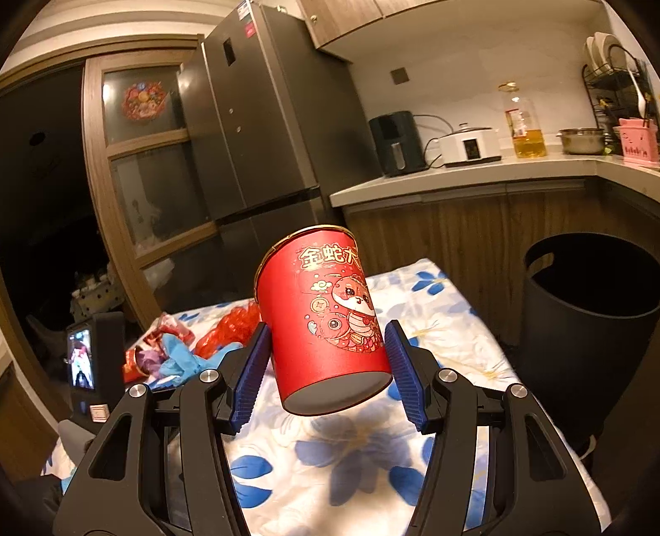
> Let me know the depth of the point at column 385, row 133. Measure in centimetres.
102.8 cm.
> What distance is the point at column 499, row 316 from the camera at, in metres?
0.787 m.
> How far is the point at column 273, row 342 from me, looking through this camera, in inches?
4.4 in.
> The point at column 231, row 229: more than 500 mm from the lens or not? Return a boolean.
True
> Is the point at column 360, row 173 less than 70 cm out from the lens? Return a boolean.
False
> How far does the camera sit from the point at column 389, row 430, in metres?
0.188 m.
